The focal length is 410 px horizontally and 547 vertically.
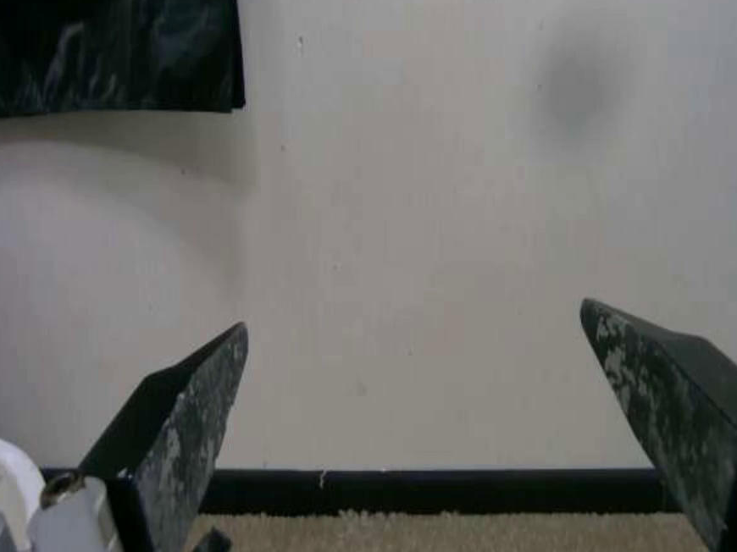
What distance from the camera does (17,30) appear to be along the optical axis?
380mm

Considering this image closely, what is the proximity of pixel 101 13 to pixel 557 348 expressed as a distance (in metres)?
0.513

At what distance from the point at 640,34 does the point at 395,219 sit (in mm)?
259

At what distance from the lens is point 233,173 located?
425 mm

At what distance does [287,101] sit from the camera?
0.400 metres

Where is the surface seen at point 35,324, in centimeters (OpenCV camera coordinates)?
(-38.5, 4.2, 48.5)

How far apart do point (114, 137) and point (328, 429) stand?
336 mm

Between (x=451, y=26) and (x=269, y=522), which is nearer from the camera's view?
(x=451, y=26)

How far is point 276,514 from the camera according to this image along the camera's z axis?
1.789ft

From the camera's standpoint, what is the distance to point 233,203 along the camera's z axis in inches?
17.10

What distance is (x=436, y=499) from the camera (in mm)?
536

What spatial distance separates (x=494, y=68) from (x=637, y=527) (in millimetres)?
467

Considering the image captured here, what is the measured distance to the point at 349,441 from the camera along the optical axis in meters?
0.521

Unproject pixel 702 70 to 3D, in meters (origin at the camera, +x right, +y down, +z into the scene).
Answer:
(0.311, -0.143, 0.369)

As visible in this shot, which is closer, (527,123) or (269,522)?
(527,123)

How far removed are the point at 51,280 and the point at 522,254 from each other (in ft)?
1.705

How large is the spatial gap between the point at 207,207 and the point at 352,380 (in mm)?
217

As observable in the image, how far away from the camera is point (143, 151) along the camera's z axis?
422 millimetres

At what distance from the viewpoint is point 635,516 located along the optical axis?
1.696ft

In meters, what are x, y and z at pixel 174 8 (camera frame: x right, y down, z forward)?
(-0.154, -0.160, 0.333)
